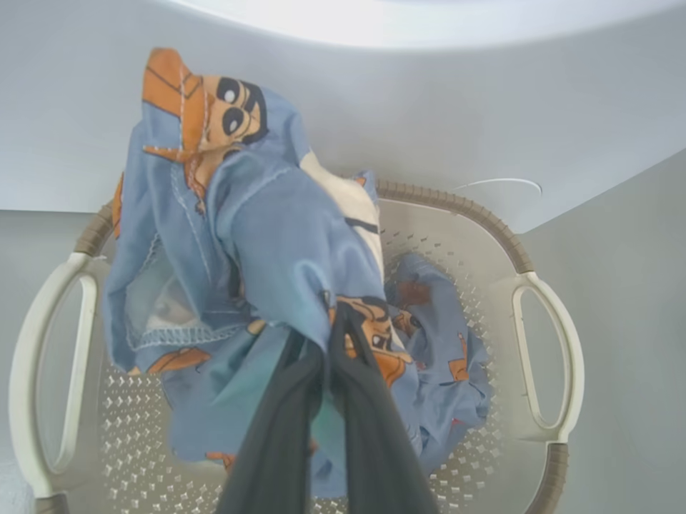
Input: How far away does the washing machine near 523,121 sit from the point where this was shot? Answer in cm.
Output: About 18.5 cm.
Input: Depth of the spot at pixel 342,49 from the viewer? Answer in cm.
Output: About 14.6 cm.
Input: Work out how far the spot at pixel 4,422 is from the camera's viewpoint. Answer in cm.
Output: About 26.9 cm.
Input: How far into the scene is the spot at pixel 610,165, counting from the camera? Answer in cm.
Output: About 23.4 cm.
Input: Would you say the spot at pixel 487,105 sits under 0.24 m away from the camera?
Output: Yes.
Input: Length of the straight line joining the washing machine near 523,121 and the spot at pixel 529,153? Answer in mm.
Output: About 33 mm.
